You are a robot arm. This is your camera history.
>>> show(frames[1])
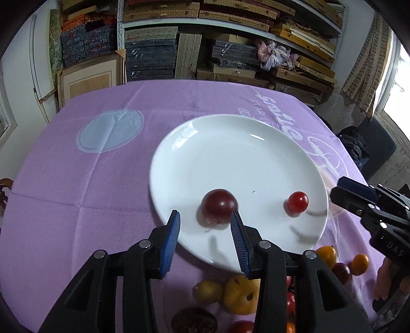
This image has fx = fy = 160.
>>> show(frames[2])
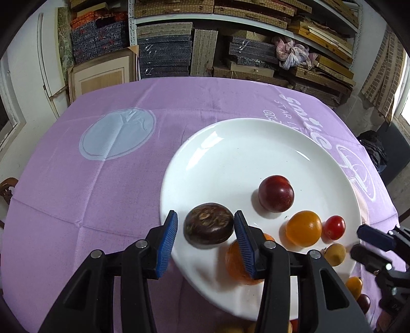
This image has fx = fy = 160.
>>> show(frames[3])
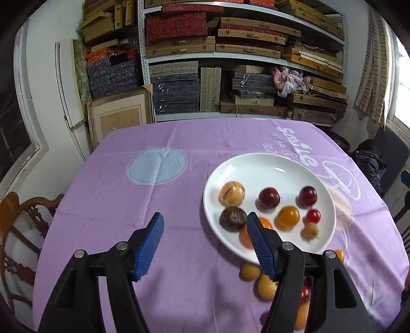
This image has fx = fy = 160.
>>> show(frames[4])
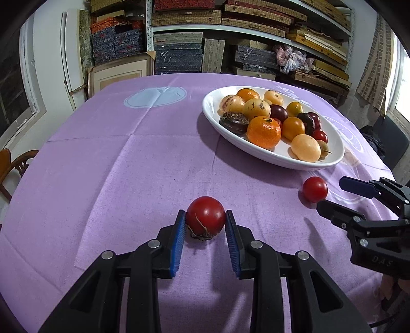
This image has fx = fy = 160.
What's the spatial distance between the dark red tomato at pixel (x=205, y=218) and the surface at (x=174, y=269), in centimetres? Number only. 4.5
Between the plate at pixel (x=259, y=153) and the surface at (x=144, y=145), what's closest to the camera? plate at pixel (x=259, y=153)
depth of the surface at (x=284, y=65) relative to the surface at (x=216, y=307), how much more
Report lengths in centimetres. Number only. 83.7
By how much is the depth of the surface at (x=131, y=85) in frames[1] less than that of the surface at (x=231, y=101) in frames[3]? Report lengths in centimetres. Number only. 81.1
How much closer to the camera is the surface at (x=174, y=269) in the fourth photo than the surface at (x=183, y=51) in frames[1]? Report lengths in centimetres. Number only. 83.5
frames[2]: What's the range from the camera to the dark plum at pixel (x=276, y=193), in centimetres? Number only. 14.1
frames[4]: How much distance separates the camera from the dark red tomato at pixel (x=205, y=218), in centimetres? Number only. 10.6
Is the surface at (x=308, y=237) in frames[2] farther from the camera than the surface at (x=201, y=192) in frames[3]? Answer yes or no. No
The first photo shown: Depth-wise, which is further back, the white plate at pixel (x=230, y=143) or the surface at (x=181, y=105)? surface at (x=181, y=105)
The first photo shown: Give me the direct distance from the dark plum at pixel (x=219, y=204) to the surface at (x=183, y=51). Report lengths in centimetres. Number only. 121.9
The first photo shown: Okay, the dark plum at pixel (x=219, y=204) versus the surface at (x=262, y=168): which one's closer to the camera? dark plum at pixel (x=219, y=204)
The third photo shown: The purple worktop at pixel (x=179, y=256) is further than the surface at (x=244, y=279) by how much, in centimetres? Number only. 3.1
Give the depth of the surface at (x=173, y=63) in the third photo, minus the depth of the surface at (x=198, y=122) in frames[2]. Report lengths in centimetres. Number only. 72.4
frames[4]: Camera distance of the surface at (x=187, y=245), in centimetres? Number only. 12.4
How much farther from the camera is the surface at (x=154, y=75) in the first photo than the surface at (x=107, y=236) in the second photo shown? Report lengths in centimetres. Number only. 86.5
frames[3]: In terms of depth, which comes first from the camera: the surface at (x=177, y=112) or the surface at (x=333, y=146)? surface at (x=333, y=146)
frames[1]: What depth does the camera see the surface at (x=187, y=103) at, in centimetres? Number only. 36.3
